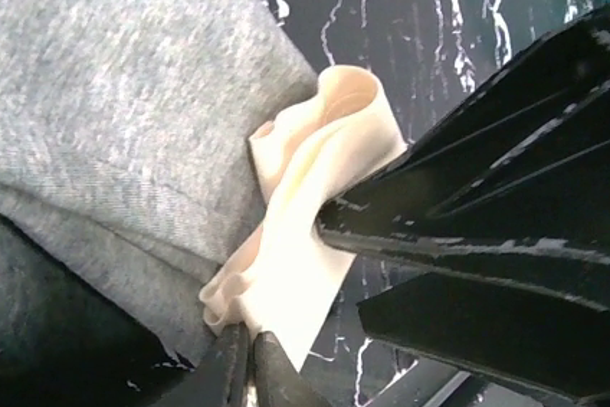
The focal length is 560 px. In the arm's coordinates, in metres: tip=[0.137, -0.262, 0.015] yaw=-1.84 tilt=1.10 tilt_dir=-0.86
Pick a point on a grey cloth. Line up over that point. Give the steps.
Grey cloth: pixel (79, 74)
Going straight down, the gripper lands at: (231, 342)
Error right in the image: about -0.055 m
Error up in the image: about 0.056 m
Image right, in the arm's axes = (cos(yaw), sin(yaw)) = (cos(-1.84), sin(-1.84)) = (-0.266, -0.964)
Image up, in the arm's axes = (-sin(yaw), cos(yaw)) = (0.964, -0.266)
Move = error right * image right + error up * image up = -0.055 * (-0.266, -0.964) + 0.056 * (0.964, -0.266) = (0.069, 0.038) m
Target = tip + move = (0.137, -0.262) + (0.069, 0.038) = (0.206, -0.224) m
Distance to move = sqrt(0.069^2 + 0.038^2) = 0.079 m
Lined up to begin with (within 0.02 m)? 0.079 >= 0.02, so no
